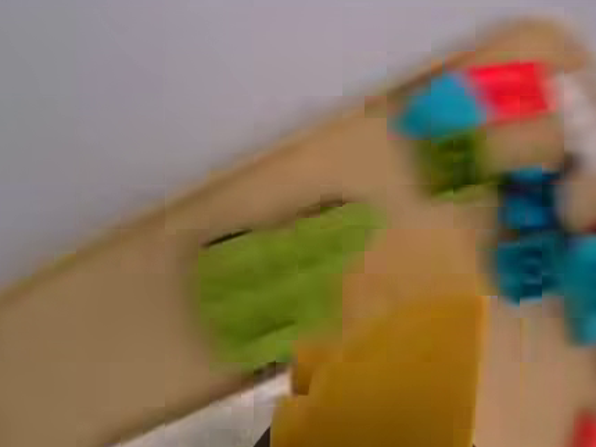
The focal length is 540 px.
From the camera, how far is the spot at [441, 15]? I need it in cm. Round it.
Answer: Estimated at 34 cm.
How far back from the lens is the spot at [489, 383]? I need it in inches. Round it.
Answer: Somewhere near 11 in.
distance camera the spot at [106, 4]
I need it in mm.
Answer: It's about 296 mm away.
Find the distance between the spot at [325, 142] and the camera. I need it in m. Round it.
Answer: Around 0.30 m.
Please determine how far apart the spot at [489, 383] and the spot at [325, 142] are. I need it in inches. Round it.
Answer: About 6 in.
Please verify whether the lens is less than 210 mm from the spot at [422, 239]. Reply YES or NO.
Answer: NO
